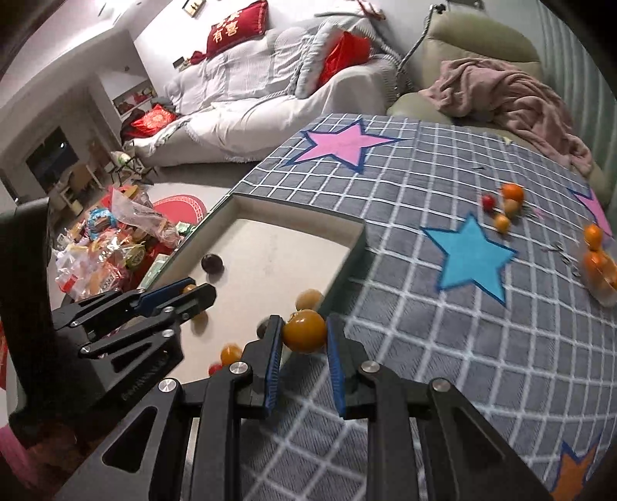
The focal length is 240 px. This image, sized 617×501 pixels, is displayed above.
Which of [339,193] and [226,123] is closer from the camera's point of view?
[339,193]

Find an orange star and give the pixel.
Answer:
[575, 466]

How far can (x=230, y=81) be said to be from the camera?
1465 mm

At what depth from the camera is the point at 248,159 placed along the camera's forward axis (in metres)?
1.272

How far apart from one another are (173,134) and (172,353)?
203.0 centimetres

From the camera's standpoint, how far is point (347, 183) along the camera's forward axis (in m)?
0.338

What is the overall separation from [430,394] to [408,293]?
16.4 centimetres

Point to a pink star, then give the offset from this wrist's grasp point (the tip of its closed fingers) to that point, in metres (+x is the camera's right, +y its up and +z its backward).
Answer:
(341, 145), offset (0.075, 0.268, -0.290)

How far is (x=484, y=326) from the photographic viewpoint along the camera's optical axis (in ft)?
0.556

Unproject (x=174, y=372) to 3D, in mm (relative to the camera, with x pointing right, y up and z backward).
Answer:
(-142, -120, -215)

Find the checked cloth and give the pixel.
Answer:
[444,347]

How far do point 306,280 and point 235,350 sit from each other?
102 mm

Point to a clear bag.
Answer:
(602, 270)

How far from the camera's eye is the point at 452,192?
0.912ft

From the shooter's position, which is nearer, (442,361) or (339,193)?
(442,361)

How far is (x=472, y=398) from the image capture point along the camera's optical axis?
137 millimetres

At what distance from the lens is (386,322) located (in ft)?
0.662

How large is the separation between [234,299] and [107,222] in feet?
2.593

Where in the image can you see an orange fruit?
(305, 330)

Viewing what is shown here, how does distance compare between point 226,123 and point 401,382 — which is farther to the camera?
point 226,123

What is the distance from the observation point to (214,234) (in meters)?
0.327

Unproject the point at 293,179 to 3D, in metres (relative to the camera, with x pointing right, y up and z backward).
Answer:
(-0.015, 0.140, -0.379)
